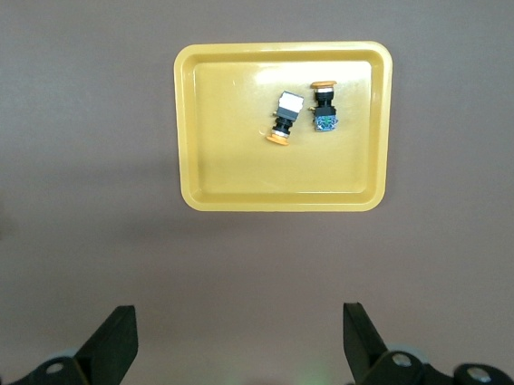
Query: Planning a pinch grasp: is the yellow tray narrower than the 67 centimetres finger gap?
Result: Yes.
